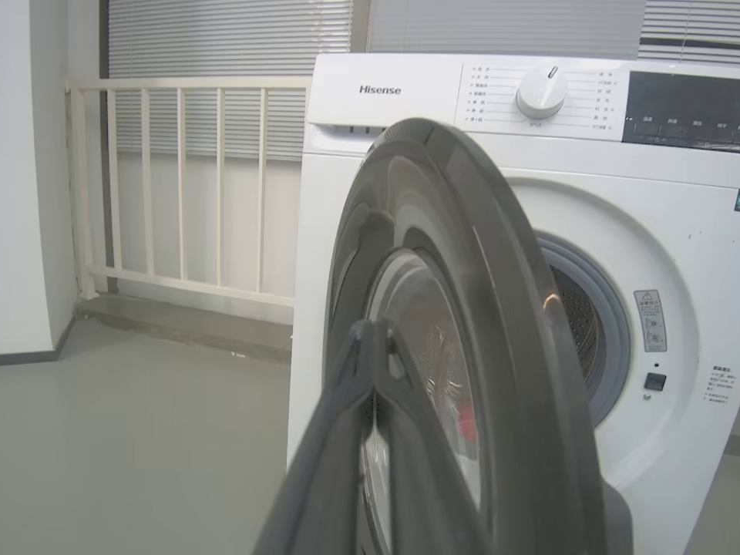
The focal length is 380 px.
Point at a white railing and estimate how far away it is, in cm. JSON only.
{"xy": [93, 270], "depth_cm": 160.3}
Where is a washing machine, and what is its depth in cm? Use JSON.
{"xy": [648, 153], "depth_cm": 41.3}
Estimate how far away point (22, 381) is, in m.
1.212
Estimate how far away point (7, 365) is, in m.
1.306
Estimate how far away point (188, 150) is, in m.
1.428
